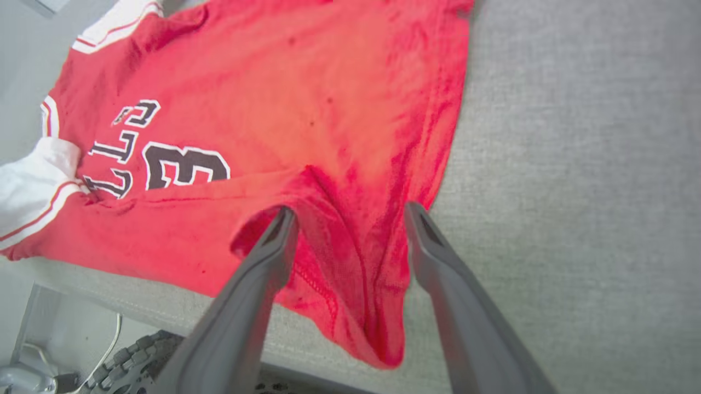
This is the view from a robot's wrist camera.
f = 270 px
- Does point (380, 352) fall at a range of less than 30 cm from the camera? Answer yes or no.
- yes
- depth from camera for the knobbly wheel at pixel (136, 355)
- Roughly 41.5 cm.
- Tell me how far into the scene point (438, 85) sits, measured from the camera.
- Roughly 14.2 cm.
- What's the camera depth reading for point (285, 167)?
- Depth: 16.4 cm.
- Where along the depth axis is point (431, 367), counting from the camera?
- The depth is 12.9 cm.
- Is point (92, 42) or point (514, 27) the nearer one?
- That would be point (514, 27).
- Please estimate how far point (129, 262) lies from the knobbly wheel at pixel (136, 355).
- Looks like 35.0 cm.
